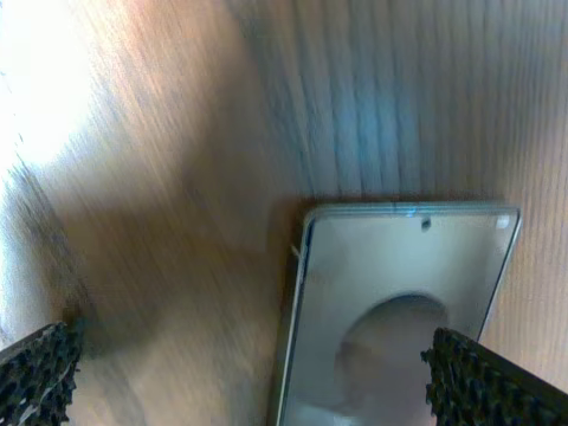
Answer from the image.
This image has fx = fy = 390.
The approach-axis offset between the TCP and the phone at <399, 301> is 37 mm.
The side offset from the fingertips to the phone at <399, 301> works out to 49 mm right.
